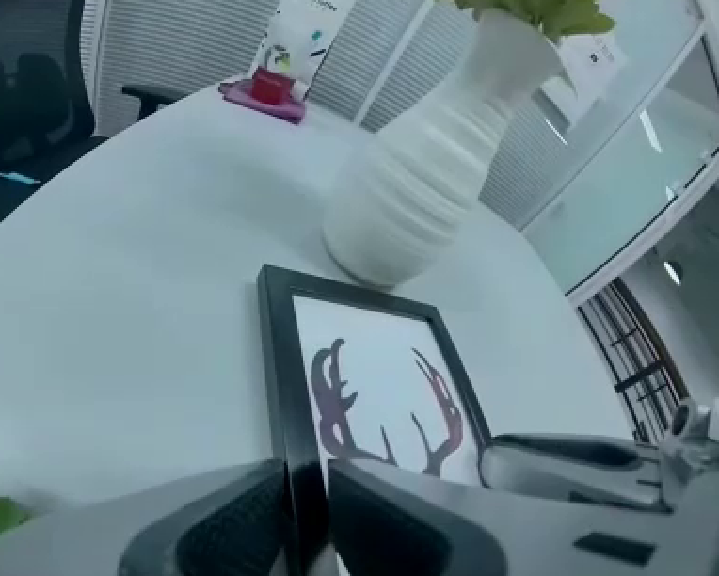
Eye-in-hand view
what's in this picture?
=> A gripper's jaws are at a black picture frame with an antler print, on a white table with a white vase behind it.
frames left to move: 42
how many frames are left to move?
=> There are 42 frames left to move.
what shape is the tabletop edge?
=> The tabletop edge is curved.
The point at 433,255 or the point at 326,281: which one is farther away from the camera? Format: JSON
=> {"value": "point at 433,255"}
How much further away from here is the point at 499,360 than the white ribbed vase seen at 430,170? In inches, please. Format: JSON
=> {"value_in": 4.5}
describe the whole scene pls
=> It's an office-like room with a white table holding a framed antler print, a ribbed white vase with greenery, and a small red item on a purplish one near the far edge. A dark chair is at the upper left, with blinds and glass panels behind the table. Gripper parts fill the bottom of the view.
What's the z-distance of the point at 334,221 from the camera? In inches, please. Format: JSON
=> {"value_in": 7.9}
